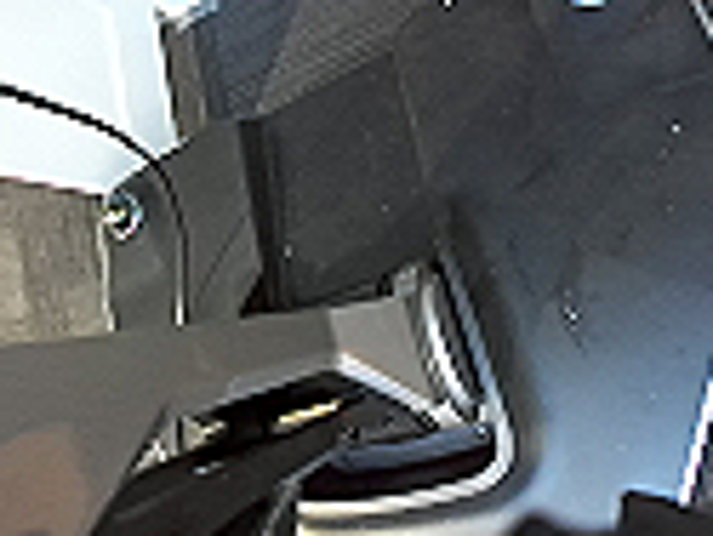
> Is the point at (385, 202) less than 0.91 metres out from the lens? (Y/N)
Y.
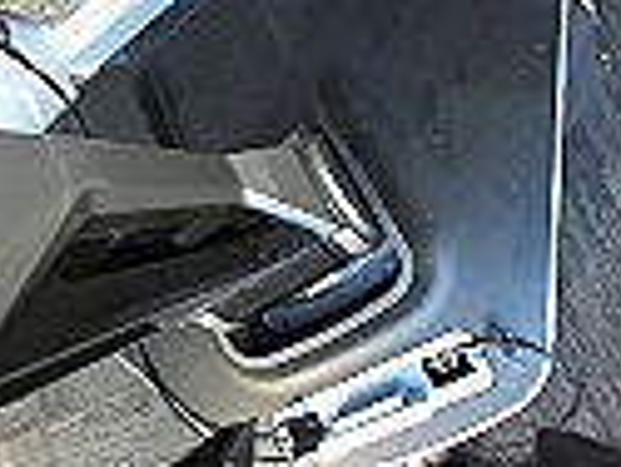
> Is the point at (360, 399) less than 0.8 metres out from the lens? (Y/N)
Y.
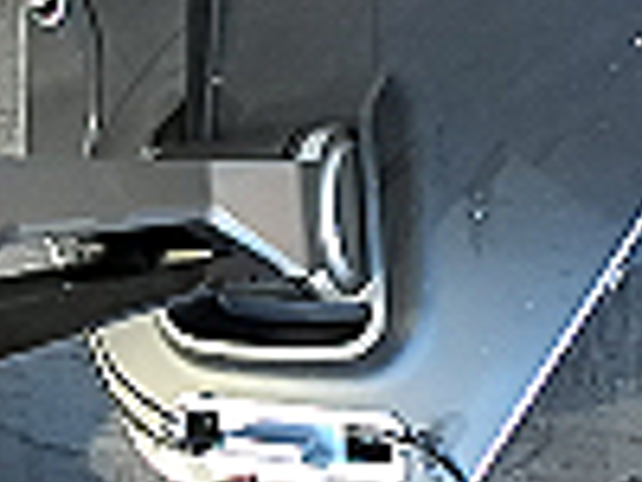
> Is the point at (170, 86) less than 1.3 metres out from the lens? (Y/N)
Y.
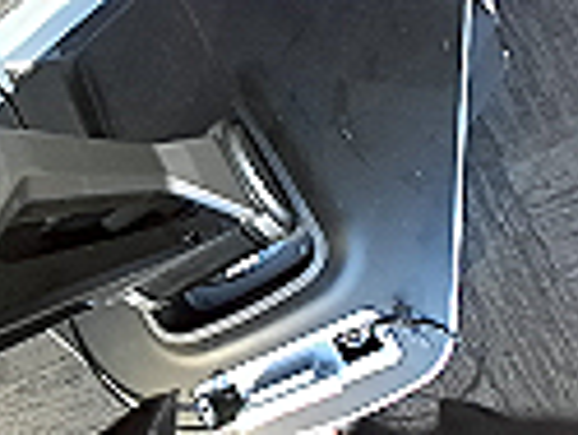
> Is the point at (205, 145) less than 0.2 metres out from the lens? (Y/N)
N.
